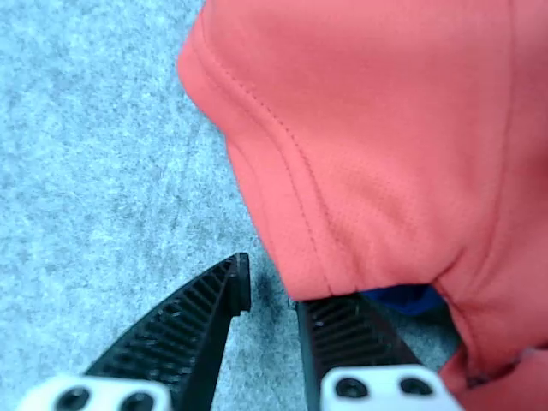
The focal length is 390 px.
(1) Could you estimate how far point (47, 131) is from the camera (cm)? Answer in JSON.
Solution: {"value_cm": 15.0}
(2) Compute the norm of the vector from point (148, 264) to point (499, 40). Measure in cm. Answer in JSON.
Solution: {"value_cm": 12.1}
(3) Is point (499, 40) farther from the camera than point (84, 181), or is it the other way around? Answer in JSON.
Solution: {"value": "point (84, 181)"}
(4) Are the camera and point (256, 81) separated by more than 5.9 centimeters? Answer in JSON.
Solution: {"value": true}
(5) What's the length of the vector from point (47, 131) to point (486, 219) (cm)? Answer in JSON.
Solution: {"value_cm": 14.9}
